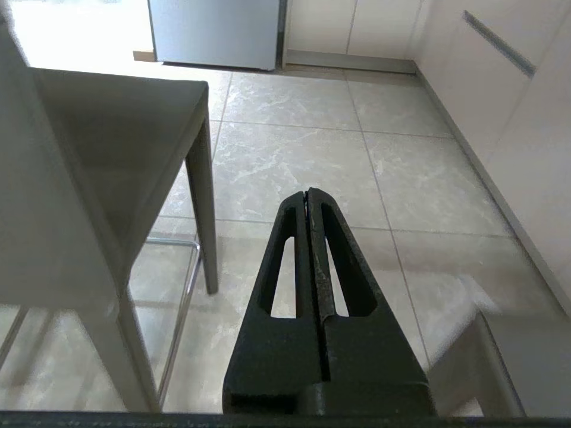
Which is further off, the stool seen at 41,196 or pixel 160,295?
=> pixel 160,295
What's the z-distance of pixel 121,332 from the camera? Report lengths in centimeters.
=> around 36.4 cm
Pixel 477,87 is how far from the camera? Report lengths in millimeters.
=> around 1451 mm
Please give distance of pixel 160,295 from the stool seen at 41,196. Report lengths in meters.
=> around 0.804 m
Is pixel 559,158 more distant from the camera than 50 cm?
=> yes
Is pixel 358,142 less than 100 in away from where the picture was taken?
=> yes
